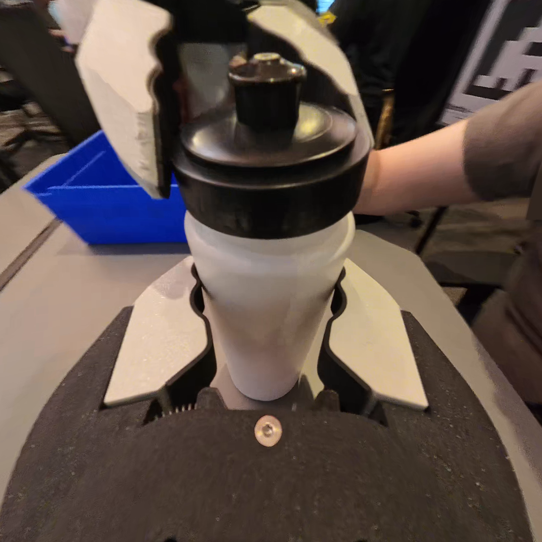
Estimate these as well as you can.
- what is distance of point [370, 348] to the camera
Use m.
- Around 0.073m.
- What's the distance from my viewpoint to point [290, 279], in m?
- It's about 0.079m away.
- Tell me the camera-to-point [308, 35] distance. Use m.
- That's 0.100m.
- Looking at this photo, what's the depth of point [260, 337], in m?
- It's roughly 0.109m from the lens.
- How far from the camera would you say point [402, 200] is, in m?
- Looks like 0.322m.
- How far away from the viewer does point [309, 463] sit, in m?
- The depth is 0.045m.
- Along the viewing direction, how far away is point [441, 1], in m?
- I'd say 0.636m.
